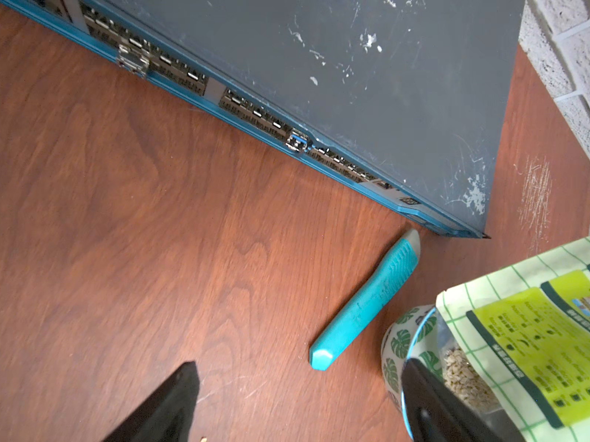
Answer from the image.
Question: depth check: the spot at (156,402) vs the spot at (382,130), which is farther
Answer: spot at (382,130)

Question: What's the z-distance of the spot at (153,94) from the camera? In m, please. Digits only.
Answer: 0.158

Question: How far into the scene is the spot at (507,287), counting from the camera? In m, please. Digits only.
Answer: 0.198

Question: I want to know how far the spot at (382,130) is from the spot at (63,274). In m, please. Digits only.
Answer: 0.216

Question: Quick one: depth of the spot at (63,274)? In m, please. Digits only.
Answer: 0.138

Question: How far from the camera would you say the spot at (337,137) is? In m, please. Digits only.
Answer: 0.167

